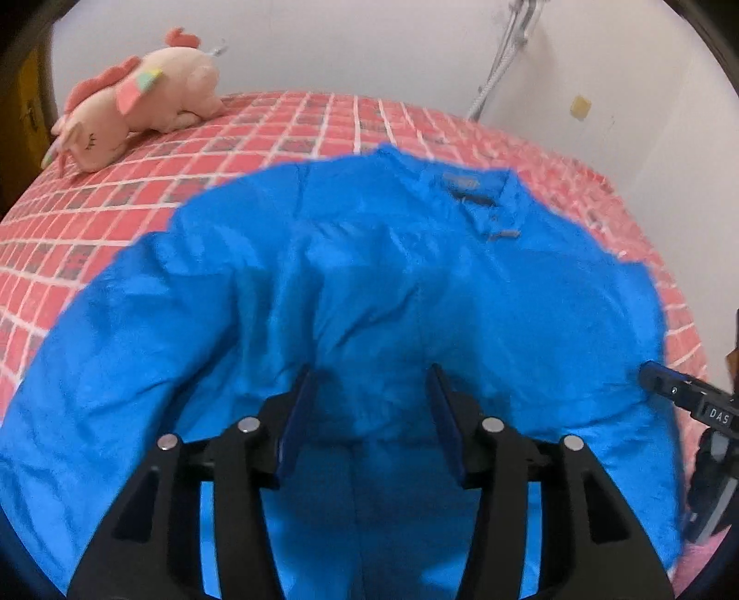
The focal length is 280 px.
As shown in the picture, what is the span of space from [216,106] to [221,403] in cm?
50.0

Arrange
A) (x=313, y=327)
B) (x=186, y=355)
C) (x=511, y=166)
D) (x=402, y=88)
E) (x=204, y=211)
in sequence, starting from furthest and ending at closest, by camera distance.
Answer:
(x=402, y=88) > (x=511, y=166) > (x=204, y=211) > (x=313, y=327) > (x=186, y=355)

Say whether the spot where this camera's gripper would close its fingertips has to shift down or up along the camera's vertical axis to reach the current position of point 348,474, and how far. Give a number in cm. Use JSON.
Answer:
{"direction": "down", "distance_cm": 4.0}

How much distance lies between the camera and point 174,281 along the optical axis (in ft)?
0.485

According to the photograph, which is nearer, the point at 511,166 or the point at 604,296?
the point at 604,296

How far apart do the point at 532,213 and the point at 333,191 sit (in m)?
0.231

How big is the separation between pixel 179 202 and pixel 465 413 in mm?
307

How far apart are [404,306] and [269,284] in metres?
0.082

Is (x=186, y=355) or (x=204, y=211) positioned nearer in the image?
(x=186, y=355)

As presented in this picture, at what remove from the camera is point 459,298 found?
0.608 feet

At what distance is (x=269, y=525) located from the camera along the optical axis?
0.091m

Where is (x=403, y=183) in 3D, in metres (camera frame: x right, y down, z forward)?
(0.032, -0.118, 0.255)

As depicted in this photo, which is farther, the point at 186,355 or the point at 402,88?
the point at 402,88

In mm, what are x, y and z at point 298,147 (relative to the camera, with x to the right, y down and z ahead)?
(-95, -210, 325)

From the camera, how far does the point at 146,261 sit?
0.492ft

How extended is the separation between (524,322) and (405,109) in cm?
54.9

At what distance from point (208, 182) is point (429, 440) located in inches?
12.52

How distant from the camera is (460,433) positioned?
7.6 cm

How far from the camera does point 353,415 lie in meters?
0.124

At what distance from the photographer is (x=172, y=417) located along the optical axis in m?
0.105

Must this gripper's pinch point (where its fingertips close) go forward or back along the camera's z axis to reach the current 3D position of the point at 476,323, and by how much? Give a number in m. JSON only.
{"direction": "forward", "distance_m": 0.045}

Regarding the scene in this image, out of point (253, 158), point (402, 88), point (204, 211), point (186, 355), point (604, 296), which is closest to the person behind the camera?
point (186, 355)

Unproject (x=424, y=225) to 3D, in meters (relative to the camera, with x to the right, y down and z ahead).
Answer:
(0.045, -0.067, 0.227)

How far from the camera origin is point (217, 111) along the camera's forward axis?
37.4cm

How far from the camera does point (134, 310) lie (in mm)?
126

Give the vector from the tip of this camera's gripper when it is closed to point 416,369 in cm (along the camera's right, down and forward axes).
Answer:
(2.5, -0.1, 1.4)

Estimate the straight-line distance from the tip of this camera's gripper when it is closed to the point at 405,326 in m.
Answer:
0.044
